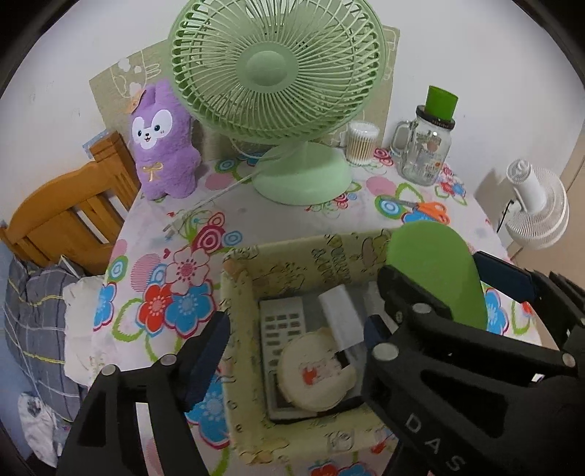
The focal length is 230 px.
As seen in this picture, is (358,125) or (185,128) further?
(358,125)

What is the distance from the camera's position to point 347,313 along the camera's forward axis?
0.188m

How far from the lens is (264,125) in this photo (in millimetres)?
201

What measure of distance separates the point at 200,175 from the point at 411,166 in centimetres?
40.1

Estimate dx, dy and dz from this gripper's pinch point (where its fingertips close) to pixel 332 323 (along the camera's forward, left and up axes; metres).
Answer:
(0.057, -0.033, -0.024)

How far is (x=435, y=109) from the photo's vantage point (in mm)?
246

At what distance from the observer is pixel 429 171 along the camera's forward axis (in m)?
0.326

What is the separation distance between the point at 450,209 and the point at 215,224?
40.5 centimetres

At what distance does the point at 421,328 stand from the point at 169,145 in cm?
39.3

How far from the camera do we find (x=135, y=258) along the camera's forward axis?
0.964 feet

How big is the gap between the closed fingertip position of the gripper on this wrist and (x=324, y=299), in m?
0.075

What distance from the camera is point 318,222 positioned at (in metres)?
0.316

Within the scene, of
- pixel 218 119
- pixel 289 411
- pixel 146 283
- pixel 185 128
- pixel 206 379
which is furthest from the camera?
pixel 185 128

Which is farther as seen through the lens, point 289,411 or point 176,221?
point 176,221

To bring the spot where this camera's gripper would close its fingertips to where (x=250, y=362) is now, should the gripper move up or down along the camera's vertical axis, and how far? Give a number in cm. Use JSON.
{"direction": "down", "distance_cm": 4.8}

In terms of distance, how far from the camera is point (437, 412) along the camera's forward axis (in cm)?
3.2

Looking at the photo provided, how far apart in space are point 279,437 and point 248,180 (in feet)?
1.221

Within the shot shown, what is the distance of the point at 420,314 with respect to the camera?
6.6cm

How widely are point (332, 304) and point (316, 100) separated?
7.43 inches

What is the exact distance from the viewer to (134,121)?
0.261 m

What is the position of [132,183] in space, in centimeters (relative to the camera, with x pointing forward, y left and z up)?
(38.1, 36.0, 15.9)

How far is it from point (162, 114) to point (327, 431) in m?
0.442

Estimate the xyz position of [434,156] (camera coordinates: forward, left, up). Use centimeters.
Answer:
(30.2, -23.9, 17.1)

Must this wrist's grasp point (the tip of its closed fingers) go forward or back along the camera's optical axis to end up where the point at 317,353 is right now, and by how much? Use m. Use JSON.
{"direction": "forward", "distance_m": 0.050}

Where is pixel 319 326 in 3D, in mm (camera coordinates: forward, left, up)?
(208, -23, -68)

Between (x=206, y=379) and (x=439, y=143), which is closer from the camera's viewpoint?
(x=206, y=379)

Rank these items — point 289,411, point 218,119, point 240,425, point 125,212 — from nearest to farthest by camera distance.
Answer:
point 240,425 → point 289,411 → point 218,119 → point 125,212
